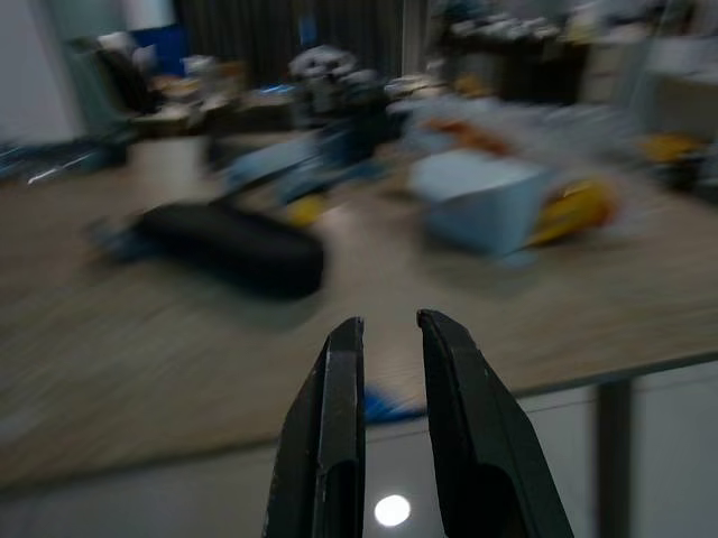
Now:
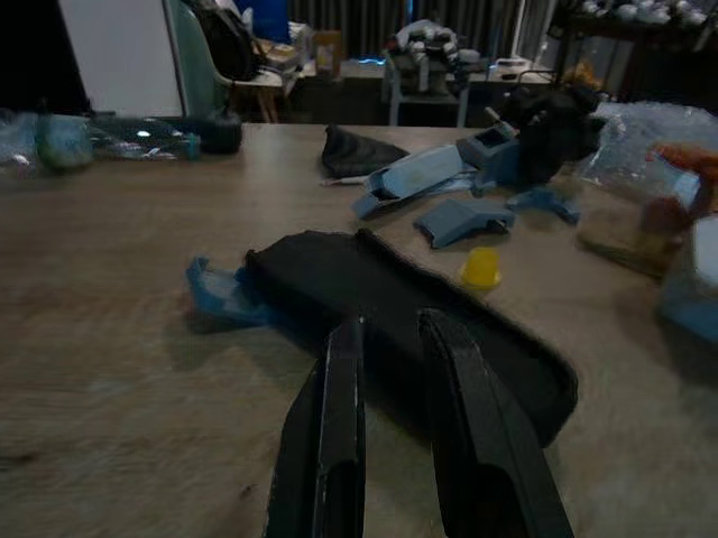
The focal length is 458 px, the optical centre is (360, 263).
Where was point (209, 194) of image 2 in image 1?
[105, 194]
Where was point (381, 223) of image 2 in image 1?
[242, 196]
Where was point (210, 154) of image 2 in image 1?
[102, 169]
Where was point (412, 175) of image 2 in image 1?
[263, 161]
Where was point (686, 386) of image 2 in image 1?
[411, 252]
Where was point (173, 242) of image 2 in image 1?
[77, 224]
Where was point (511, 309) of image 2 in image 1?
[319, 232]
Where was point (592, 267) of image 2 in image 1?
[383, 204]
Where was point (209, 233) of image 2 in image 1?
[106, 216]
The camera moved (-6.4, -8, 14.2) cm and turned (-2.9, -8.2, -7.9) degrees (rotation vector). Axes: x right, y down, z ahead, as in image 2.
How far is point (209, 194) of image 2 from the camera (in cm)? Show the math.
In image 1: (105, 194)
Lens distortion: small
Without the rotation = (105, 194) rotated by (2.9, 8.2, 7.9) degrees = (195, 147)
Disparity in y = 147 − 194 = -47 px
Pixels from centre = 147 − 263 = -116 px
Depth = (focal length × move down − pixels from centre × move ahead) ÷ disparity = (458 × (-8) − (-116) × 14.2) ÷ (-47) = (-3664 − (-1647.2)) ÷ (-47) = -2016.8 ÷ (-47) = 42.9 cm
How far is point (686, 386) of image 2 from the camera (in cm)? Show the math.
In image 1: (411, 252)
Lens distortion: small
Without the rotation = (411, 252) rotated by (2.9, 8.2, 7.9) degrees = (482, 240)
Disparity in x = 482 − 686 = -204 px
Pixels from centre = 482 − 360 = 122 px
Depth = (focal length × move right − pixels from centre × move ahead) ÷ disparity = (458 × (-6.4) − 122 × 14.2) ÷ (-204) = (-2931.2 − 1732.4) ÷ (-204) = -4663.6 ÷ (-204) = 22.9 cm
